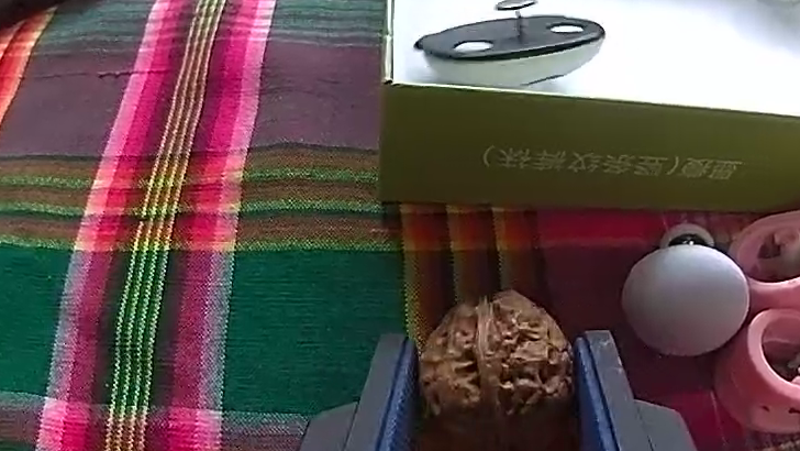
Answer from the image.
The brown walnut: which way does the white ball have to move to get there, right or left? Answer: left
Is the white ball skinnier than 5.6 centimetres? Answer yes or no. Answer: yes
